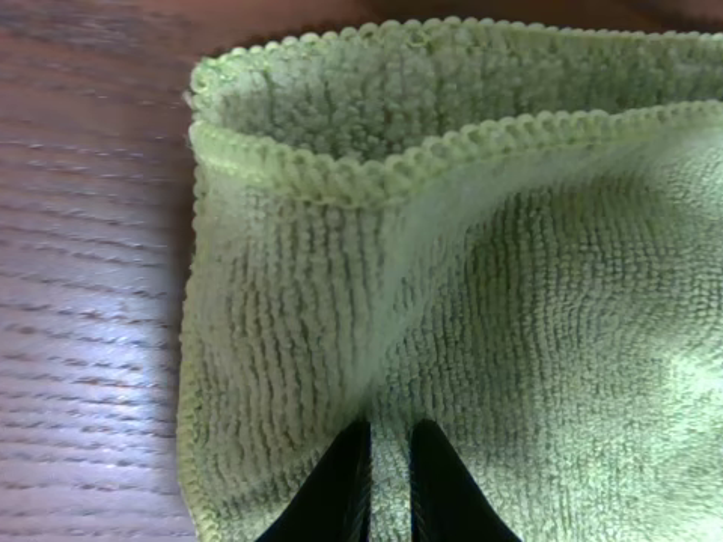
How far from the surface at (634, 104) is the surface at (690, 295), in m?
0.042 m
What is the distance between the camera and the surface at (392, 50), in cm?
7.8 cm
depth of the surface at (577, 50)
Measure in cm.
8.3 cm
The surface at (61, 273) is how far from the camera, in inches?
3.2 in
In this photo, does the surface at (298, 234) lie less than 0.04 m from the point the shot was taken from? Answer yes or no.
no
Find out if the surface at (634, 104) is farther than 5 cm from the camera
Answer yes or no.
yes
